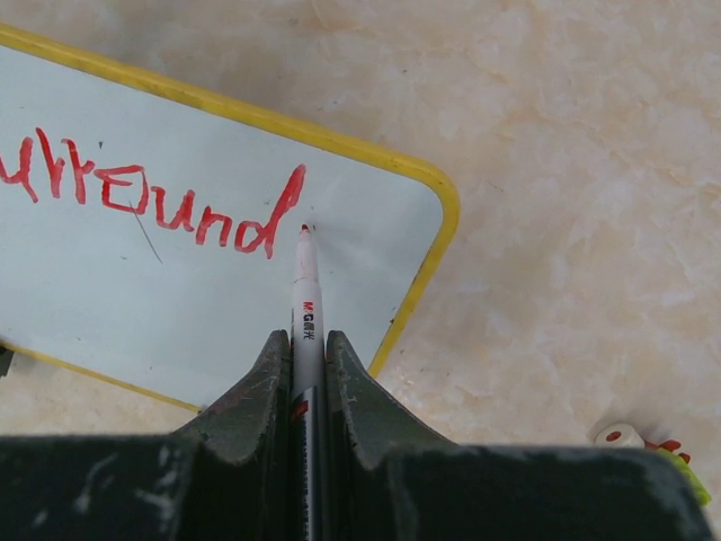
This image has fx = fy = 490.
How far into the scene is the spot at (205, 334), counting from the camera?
Around 9.8 in.
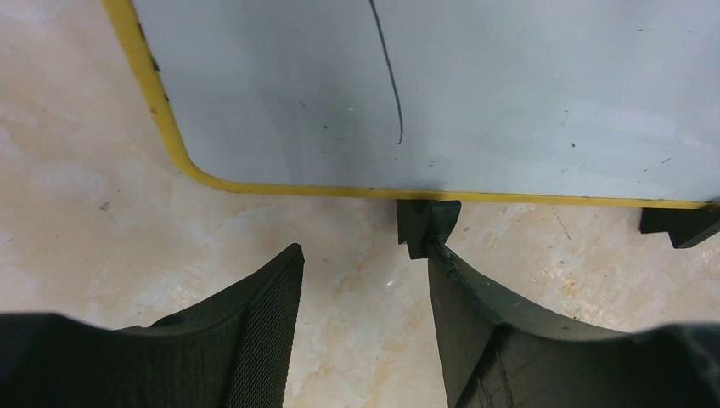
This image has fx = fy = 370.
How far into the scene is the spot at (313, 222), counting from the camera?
Around 6.5 in.
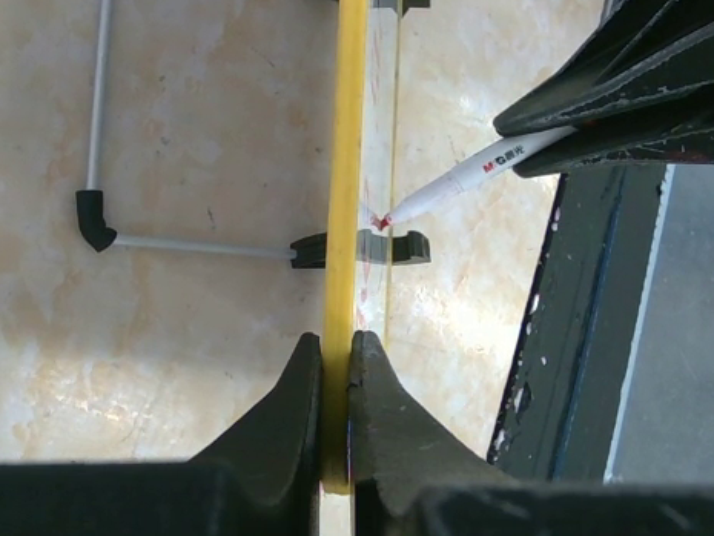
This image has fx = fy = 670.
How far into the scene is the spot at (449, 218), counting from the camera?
Around 16.0 in.
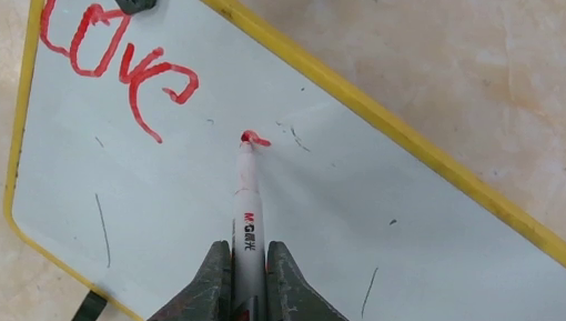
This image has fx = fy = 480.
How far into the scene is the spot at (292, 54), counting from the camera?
Around 6.2 in.
